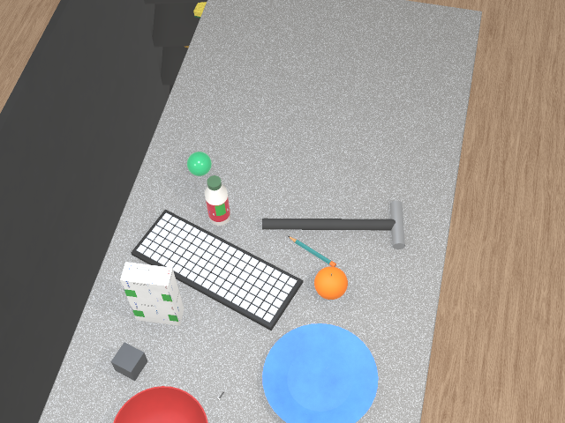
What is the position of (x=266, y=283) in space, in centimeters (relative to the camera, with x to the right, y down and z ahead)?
(-3.4, 15.2, 174.2)

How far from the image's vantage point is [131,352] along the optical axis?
163.3 cm

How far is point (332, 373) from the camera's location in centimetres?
164.5

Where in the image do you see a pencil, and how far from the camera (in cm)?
[313,252], 178.8 cm

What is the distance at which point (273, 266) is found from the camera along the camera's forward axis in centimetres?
176.6

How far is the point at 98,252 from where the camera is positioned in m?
2.47

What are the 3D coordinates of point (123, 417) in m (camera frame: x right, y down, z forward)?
(-0.305, 0.394, 1.577)

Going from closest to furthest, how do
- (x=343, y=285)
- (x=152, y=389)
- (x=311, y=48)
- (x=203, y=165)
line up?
(x=152, y=389) < (x=343, y=285) < (x=203, y=165) < (x=311, y=48)

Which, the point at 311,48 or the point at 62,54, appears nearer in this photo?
the point at 62,54

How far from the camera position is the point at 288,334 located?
1.68 metres

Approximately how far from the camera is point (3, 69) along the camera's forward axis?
127.99 inches

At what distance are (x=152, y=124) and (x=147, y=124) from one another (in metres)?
0.05

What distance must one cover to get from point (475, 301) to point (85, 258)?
1235 mm

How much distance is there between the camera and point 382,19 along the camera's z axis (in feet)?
7.12

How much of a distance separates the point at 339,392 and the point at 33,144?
0.91m

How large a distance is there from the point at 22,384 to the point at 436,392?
3.949 feet

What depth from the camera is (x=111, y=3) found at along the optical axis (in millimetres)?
2223

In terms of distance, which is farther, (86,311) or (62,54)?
(62,54)

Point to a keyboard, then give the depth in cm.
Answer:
(219, 269), 176.3 cm
